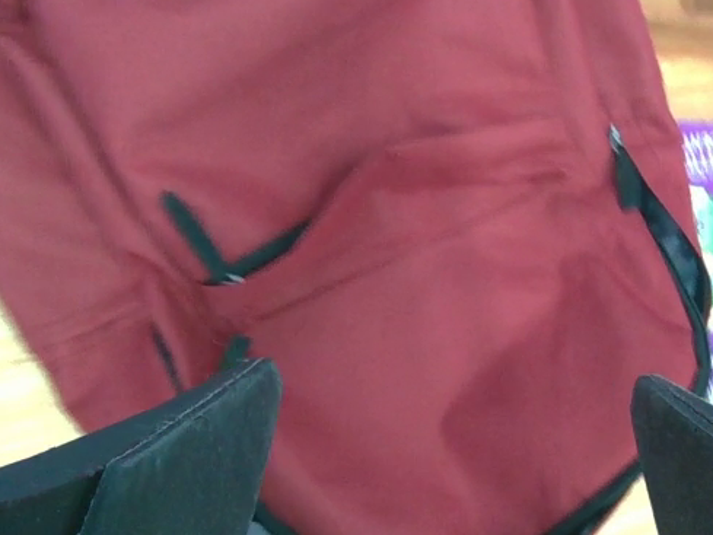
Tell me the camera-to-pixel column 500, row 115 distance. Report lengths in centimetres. 35 centimetres
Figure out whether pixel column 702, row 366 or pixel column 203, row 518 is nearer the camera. Pixel column 203, row 518
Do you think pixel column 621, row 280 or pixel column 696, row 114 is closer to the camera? Pixel column 621, row 280
